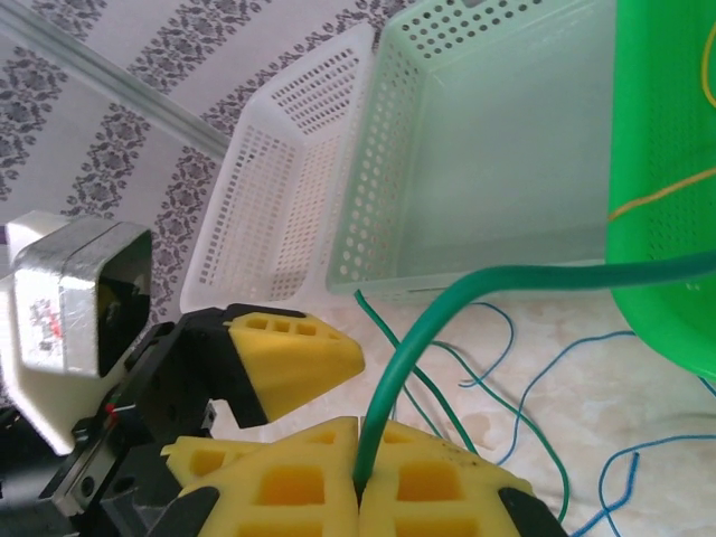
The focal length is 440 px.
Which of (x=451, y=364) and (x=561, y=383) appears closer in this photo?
(x=561, y=383)

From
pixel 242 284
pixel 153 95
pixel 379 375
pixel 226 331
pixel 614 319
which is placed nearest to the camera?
pixel 226 331

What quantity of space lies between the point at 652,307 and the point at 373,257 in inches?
10.67

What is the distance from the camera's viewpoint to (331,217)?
16.21 inches

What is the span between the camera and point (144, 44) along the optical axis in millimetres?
656

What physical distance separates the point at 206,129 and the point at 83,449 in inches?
30.33

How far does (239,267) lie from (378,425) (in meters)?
0.563

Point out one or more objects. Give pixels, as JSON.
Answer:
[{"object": "green cable", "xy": [448, 300]}]

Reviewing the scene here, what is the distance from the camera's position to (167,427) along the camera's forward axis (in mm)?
169

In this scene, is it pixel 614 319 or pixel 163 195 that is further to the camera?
pixel 163 195

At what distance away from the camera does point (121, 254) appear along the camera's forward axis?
0.142 m

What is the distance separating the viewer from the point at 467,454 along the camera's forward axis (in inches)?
2.88

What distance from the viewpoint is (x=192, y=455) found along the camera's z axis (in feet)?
0.439

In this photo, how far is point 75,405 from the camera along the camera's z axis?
0.511ft

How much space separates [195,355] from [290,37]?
0.537 meters

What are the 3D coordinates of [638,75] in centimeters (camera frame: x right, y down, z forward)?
(16.5, -11.7, 25.7)

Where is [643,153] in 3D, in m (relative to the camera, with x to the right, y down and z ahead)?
(0.158, -0.066, 0.242)

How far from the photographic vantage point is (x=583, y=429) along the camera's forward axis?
0.296 metres
